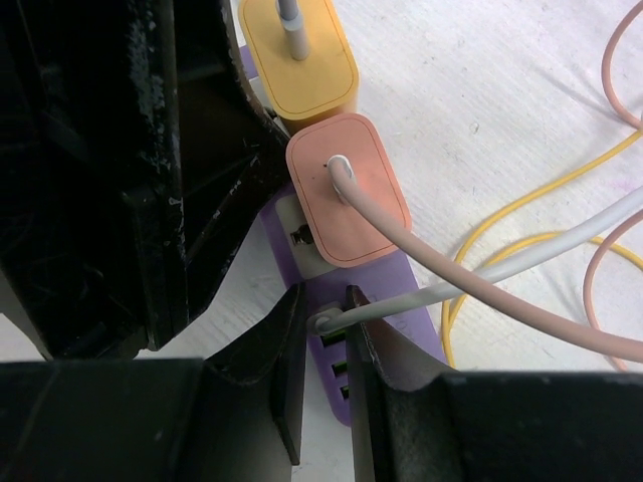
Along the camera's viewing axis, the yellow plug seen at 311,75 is 111mm out.
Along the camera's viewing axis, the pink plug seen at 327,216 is 113mm out.
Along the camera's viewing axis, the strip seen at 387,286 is 147mm out.
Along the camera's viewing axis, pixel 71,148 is 64mm out.
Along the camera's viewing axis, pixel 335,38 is 111mm out.
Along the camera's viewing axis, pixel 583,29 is 182mm out.
